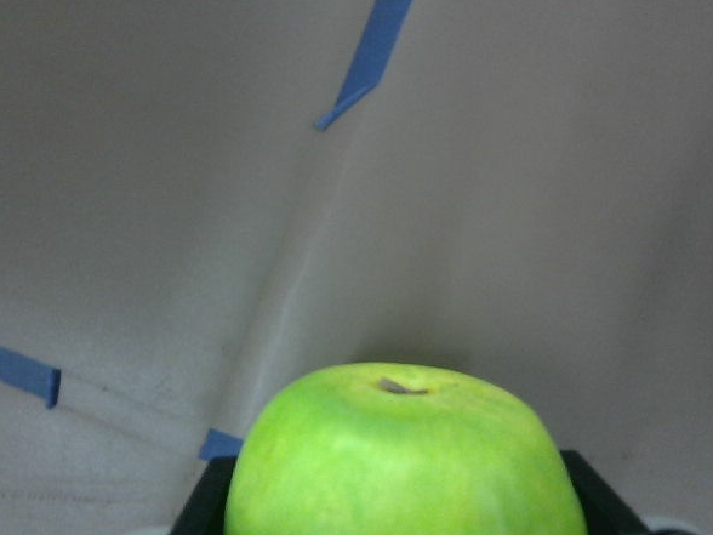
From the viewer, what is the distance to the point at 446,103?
0.17m

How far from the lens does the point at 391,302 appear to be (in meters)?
0.17

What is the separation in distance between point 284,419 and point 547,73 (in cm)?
12.2

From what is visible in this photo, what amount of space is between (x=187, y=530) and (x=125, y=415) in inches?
2.79

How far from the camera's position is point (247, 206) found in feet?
0.56

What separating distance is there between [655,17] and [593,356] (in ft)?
0.33

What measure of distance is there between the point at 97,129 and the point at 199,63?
37 millimetres

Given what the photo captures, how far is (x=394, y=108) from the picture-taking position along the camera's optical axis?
0.548ft

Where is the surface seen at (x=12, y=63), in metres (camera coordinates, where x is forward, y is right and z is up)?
(0.170, -0.105, 0.062)

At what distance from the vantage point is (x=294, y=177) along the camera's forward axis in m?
0.17

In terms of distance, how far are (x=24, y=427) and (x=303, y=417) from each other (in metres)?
0.10

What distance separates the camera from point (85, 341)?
172 millimetres

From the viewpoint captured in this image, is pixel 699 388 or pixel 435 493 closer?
pixel 435 493

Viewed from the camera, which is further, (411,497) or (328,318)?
(328,318)

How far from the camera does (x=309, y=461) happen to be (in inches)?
4.66

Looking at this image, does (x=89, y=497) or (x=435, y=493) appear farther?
(x=89, y=497)

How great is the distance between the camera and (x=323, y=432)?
0.402 feet

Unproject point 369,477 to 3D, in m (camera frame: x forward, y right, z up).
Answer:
(0.113, 0.003, -0.042)

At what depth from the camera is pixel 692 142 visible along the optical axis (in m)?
0.17

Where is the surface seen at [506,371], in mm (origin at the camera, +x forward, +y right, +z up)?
(169, 45, -31)

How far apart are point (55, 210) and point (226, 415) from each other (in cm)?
8.1
